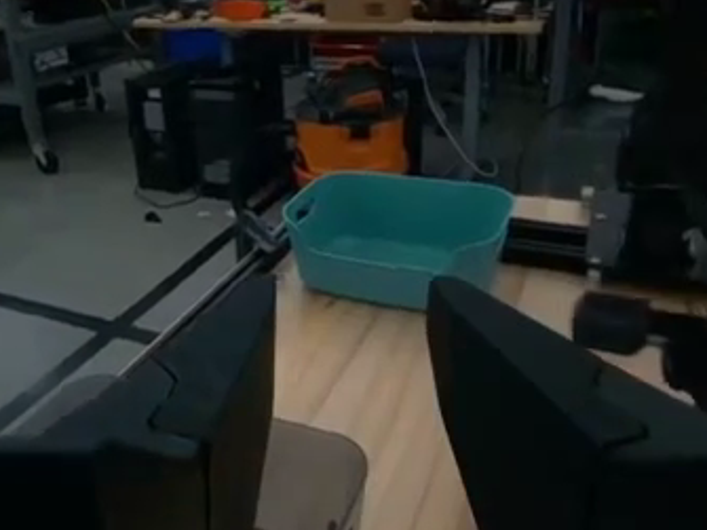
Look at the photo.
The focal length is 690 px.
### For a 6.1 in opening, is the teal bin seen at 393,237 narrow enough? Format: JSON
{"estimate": false}

